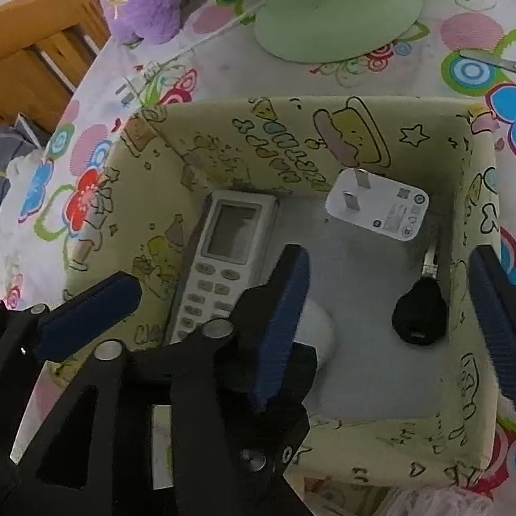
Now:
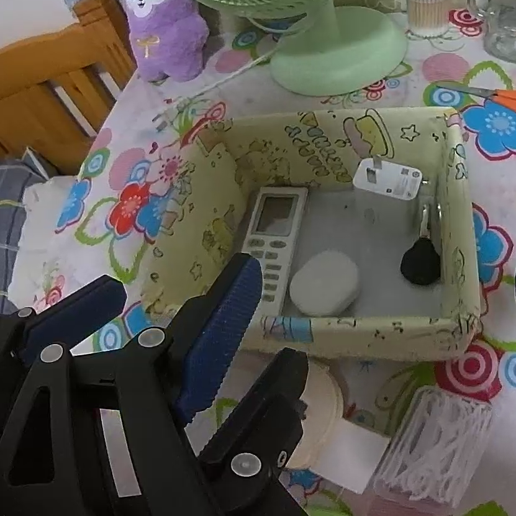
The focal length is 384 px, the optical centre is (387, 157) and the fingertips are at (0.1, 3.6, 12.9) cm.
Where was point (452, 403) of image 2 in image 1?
[442, 498]
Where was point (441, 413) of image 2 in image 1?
[427, 507]
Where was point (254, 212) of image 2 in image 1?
[206, 226]
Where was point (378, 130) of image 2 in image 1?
[365, 129]
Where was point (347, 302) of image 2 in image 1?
[315, 364]
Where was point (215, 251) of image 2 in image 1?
[152, 280]
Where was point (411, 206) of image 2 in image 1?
[410, 244]
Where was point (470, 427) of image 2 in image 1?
out of view
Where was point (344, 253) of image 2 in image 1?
[316, 300]
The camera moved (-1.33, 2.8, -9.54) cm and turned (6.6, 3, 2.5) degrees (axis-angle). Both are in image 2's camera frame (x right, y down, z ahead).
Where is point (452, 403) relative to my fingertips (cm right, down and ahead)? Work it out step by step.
Same point in image 1: (442, 498)
Lens distortion: too large to triangulate
Depth ≈ 21.5 cm
Right of the camera ≈ 4.3 cm
Down from the camera ≈ 16.4 cm
Offset = (right, down, depth) - fingertips = (4.3, 16.4, 21.5) - (0.1, 3.6, 12.9) = (4.2, 12.8, 8.6) cm
Would closing now pinch that exact spot? no
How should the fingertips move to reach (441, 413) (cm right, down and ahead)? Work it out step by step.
Same point in image 1: (427, 507)
Lens distortion: too large to triangulate
Depth ≈ 20.8 cm
Right of the camera ≈ 3.5 cm
Down from the camera ≈ 16.7 cm
Offset = (right, down, depth) - fingertips = (3.5, 16.7, 20.8) - (0.1, 3.6, 12.9) = (3.4, 13.1, 7.9) cm
Would closing now pinch that exact spot? no
